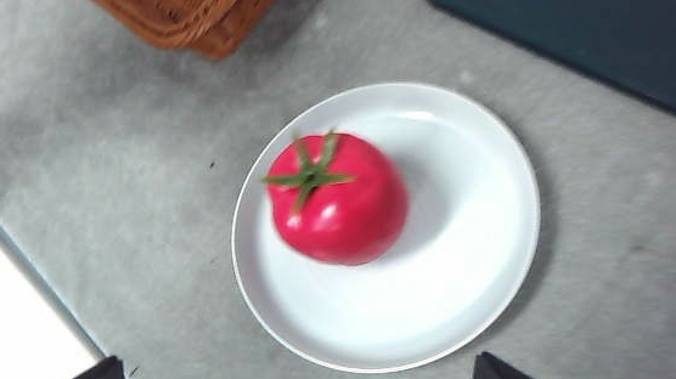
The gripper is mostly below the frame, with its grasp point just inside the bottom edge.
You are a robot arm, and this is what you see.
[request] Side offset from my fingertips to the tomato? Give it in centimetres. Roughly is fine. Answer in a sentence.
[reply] The arm's lateral step to align the jaws with the tomato is 2 cm right.
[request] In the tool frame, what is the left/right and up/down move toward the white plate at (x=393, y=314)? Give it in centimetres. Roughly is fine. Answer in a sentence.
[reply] To center the white plate at (x=393, y=314) on the tool axis, the gripper moves 5 cm right and 9 cm down.
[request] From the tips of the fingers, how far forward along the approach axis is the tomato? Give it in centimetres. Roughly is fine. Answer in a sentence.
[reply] Ignoring sideways offset, the tomato is ahead of the fingertips along the gripper's pointing direction by 17 cm.
